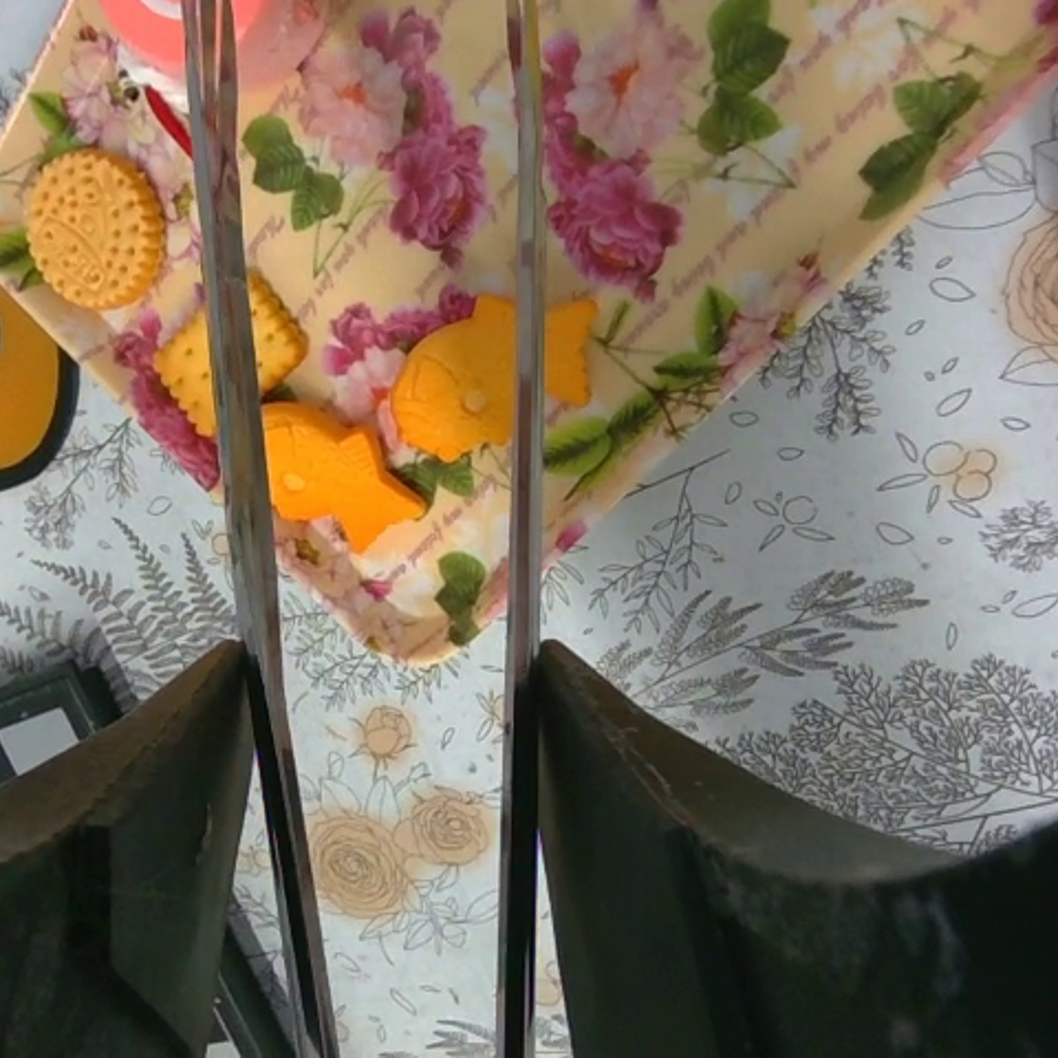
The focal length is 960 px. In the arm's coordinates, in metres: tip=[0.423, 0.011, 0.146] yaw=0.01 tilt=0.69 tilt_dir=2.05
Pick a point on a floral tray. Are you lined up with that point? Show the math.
Floral tray: at (765, 122)
Going straight down, the gripper lands at: (564, 484)
Offset right in the image ≈ 0.046 m
Offset up in the image ≈ 0.094 m
Image right, in the arm's axes = (cos(yaw), sin(yaw)) = (cos(0.01), sin(0.01)) = (1.000, 0.010)
Image up, in the arm's axes = (-sin(yaw), cos(yaw)) = (-0.010, 1.000)
Move = offset right × image right + offset up × image up = 0.046 × (1.000, 0.010) + 0.094 × (-0.010, 1.000) = (0.045, 0.094) m
New position = tip + move = (0.423, 0.011) + (0.045, 0.094) = (0.468, 0.105) m
Distance to move = √(0.045² + 0.094²) = 0.104 m
Lined up (within 0.02 m)? 0.104 ≥ 0.02, so no
